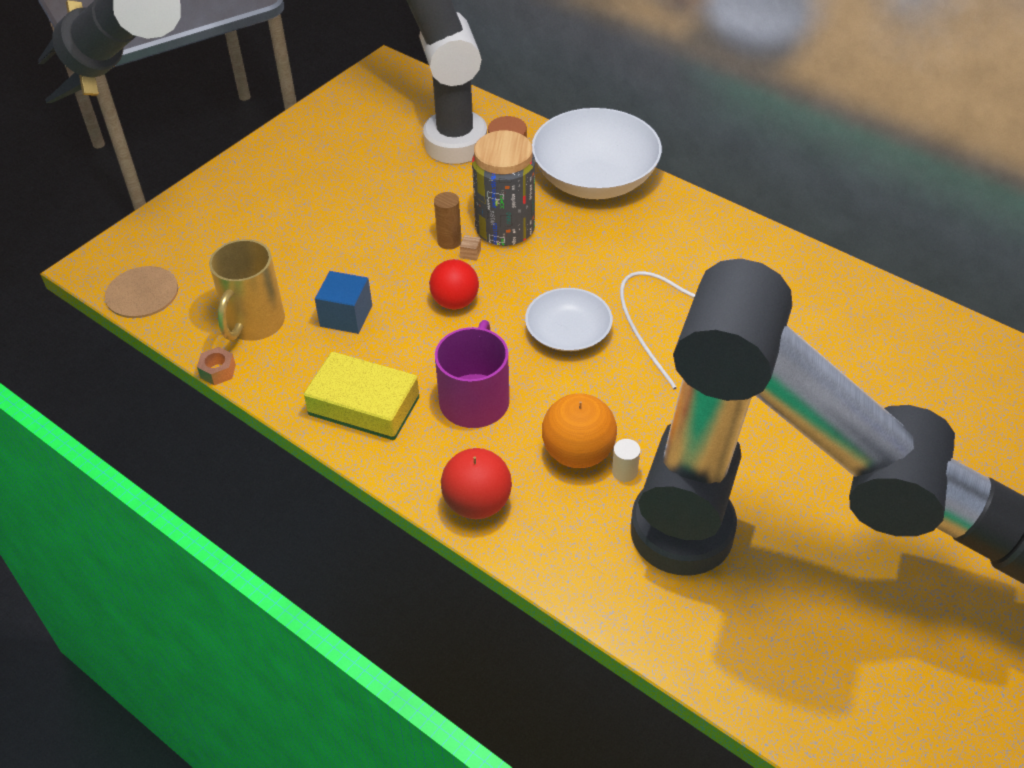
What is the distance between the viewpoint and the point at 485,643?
1940 millimetres

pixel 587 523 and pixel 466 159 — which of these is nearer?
pixel 587 523

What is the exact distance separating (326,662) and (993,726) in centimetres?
62.3

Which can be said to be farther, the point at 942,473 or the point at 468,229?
the point at 468,229

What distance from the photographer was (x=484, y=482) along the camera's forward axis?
3.967ft

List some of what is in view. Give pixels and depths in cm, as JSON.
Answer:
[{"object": "cube", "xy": [343, 302], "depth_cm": 140.6}, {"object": "mug", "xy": [249, 297], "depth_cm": 138.4}]

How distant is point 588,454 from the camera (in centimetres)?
125.4

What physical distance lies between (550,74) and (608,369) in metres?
0.69

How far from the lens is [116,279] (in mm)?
1508

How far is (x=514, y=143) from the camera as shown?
1.47 m

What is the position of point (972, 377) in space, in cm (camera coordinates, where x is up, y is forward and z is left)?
(0.8, 138.0, -54.5)

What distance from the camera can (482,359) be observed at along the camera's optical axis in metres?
1.37

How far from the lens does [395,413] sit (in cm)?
130.8

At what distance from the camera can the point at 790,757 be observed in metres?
1.08

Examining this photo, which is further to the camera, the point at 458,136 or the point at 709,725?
the point at 458,136

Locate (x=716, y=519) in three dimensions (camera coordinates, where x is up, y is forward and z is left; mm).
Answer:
(-131, 1126, -197)

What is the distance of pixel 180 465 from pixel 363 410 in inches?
39.55

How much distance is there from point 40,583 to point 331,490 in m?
0.61
